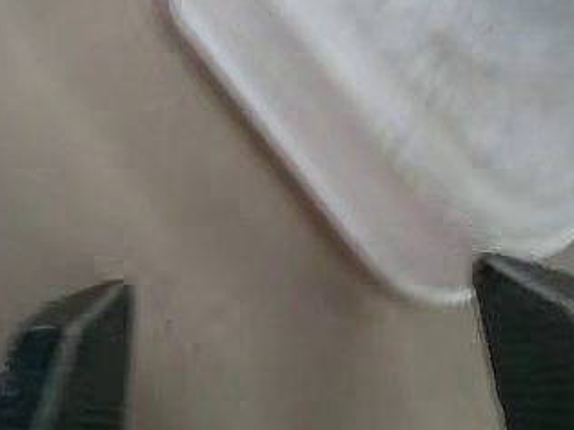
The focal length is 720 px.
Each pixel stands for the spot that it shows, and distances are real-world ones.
The estimated distance from the spot at (522, 347) to the spot at (6, 421) is 5.9 centimeters.
The camera is separated from the spot at (322, 401) by 11.7 centimeters.
The spot at (422, 129) has a depth from the camera of 12.0 centimeters.
Of the spot at (564, 115) and the spot at (6, 421), the one nearer the lens is the spot at (6, 421).
